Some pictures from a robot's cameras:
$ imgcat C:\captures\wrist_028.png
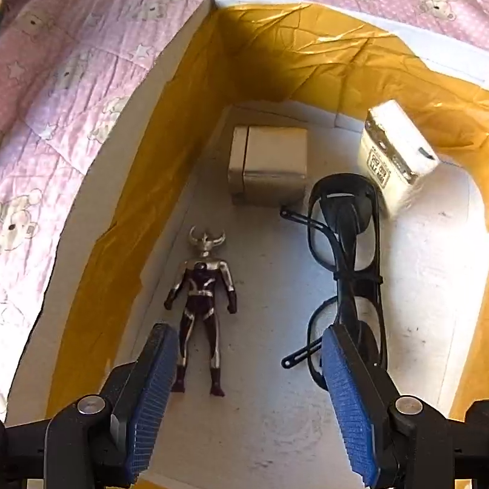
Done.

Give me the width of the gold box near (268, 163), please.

5 cm

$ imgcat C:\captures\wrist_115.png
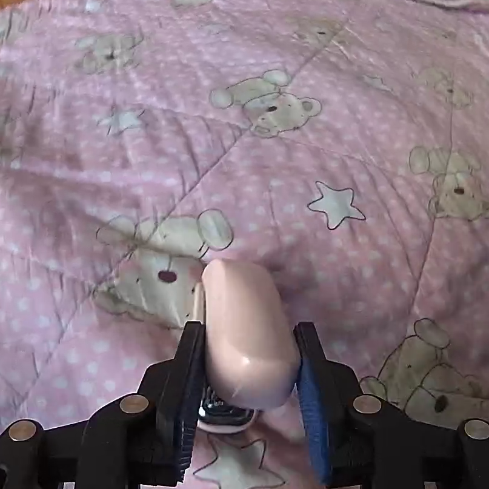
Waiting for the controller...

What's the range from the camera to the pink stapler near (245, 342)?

10 cm

